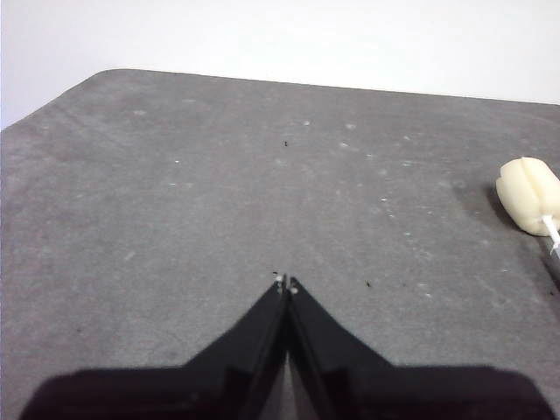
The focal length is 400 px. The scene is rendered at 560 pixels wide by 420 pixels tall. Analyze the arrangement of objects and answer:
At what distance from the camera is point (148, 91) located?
2.048 feet

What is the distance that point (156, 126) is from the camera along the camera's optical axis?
51.2 cm

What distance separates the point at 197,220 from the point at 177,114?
0.26m

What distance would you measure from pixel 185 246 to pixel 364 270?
0.14 meters

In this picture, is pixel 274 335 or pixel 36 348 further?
pixel 36 348

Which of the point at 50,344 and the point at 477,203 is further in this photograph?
the point at 477,203

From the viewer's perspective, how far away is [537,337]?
0.27 metres

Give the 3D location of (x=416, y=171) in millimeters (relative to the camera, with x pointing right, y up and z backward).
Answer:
(152, 46, -466)

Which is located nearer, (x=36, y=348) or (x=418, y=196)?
(x=36, y=348)

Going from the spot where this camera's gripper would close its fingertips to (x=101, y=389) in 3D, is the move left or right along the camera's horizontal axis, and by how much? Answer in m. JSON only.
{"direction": "left", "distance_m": 0.025}

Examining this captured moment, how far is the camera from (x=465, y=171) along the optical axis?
1.562ft

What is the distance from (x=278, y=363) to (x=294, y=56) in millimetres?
656

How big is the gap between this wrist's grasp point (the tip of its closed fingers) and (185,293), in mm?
165

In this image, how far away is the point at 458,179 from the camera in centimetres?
45.7

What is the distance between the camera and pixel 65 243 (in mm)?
312

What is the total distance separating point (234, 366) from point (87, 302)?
0.23 m

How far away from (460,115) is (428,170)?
0.746 ft

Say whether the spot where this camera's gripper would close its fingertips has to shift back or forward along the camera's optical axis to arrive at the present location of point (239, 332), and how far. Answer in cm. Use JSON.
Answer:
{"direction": "back", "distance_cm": 4.0}

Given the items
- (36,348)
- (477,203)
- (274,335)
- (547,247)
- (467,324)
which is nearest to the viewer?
(274,335)

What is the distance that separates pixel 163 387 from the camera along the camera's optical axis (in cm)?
5.4

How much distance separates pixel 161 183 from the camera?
39.8 centimetres

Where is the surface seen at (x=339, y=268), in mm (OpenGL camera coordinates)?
(42, -46, -314)

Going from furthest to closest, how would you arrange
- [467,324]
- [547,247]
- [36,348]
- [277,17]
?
[277,17]
[547,247]
[467,324]
[36,348]

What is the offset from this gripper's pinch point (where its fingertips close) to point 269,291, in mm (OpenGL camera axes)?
(-5, 3, 15)

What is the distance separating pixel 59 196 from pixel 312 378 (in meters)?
0.36

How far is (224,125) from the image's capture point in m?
0.53

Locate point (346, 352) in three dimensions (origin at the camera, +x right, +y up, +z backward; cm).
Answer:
(1.3, -3.0, -8.4)
